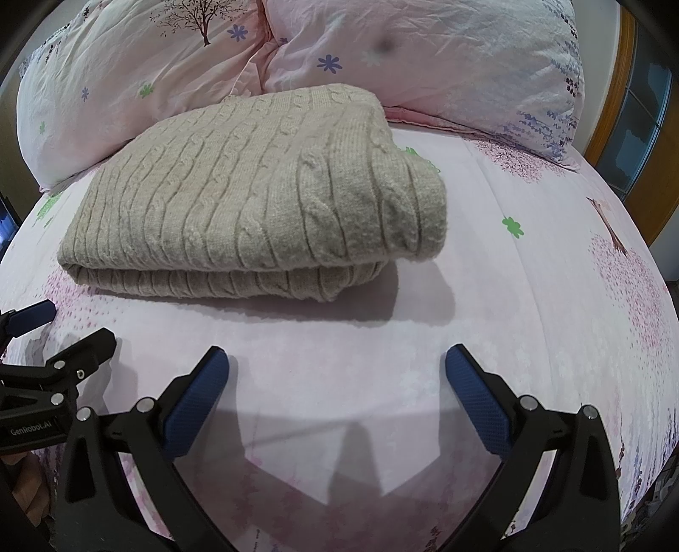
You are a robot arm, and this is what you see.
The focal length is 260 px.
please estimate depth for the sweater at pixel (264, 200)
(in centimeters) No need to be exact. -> Looks like 9 centimeters.
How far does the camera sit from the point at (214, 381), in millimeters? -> Its depth is about 93 millimeters.
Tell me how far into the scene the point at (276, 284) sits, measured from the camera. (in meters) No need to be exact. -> About 0.11 meters.
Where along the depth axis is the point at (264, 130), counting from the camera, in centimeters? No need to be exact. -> It's 13 centimeters away.
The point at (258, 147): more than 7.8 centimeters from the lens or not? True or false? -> true
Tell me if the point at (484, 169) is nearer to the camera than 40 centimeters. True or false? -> true
